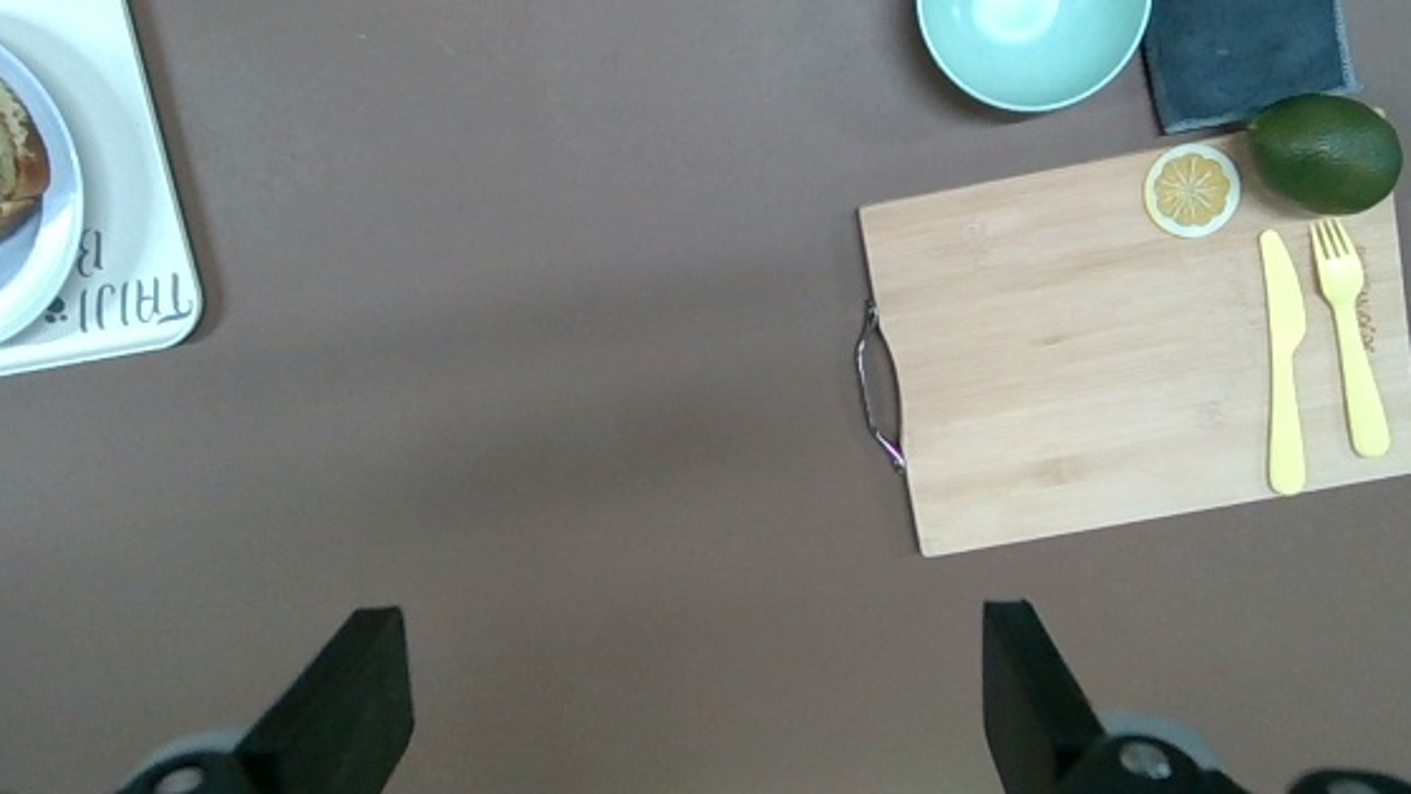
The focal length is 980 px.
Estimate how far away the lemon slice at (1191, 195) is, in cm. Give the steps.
Physical size ≈ 5.8 cm
Opposite edges: (1191, 144), (1191, 238)
Size in pixels = 238 - 144 = 94 px
Distance from the camera = focal length × physical size / size in pixels = 980 × 5.8 / 94 = 60.5 cm
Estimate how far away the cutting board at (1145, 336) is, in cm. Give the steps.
Physical size ≈ 32.3 cm
Opposite edges: (897, 379), (1401, 292)
Size in pixels = √((1401 - 897)² + (379 - 292)²) = 511 px
Distance from the camera = focal length × physical size / size in pixels = 980 × 32.3 / 511 = 61.9 cm
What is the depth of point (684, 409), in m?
0.64
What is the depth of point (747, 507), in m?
0.65
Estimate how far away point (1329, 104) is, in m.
0.55
